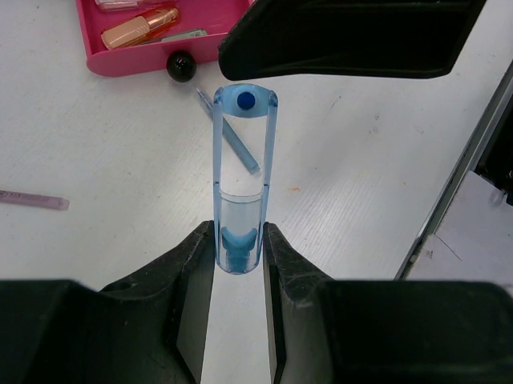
I need the distance between the fingertips and the blue pen seen at (234, 140).

approximately 0.199 m

What's the range from the camera to the purple pen seen at (14, 199)?

approximately 0.300 m

The orange-capped highlighter seen at (152, 23): still ahead of the fingertips after they advance 0.11 m in the direction they face?

yes

Is the orange-capped highlighter seen at (152, 23) on the gripper's line, within 0.05 m?

no

State the lateral offset of the purple pen seen at (14, 199) with respect to the gripper tips.

0.223 m to the left

